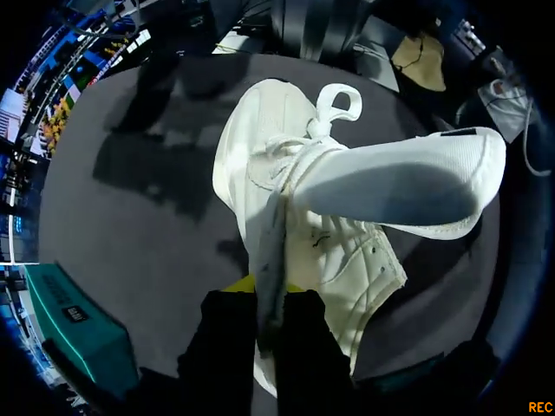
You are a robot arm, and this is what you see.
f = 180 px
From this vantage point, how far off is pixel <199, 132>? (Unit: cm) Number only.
26.0
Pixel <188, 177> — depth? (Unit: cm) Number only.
25.0
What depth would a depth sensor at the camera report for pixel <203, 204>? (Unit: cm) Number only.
24.5
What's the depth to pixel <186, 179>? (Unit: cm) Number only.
25.0
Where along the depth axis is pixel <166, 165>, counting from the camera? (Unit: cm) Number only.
25.3
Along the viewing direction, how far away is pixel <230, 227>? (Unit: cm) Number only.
24.1
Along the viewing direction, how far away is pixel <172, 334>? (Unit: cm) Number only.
21.7
